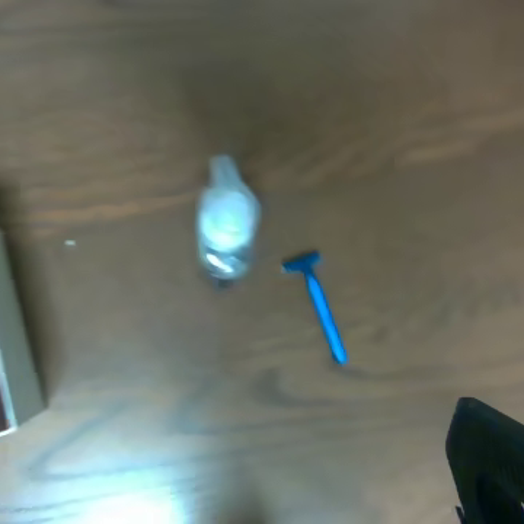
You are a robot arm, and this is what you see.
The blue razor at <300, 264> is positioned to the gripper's right.
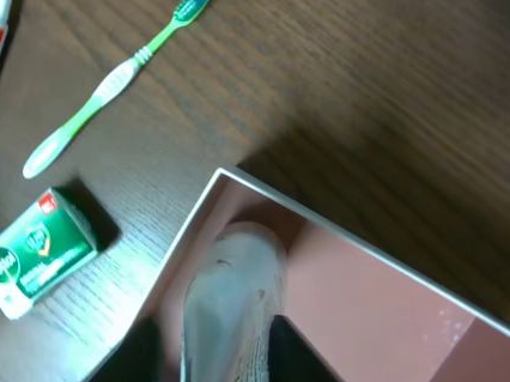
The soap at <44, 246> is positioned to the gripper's left.
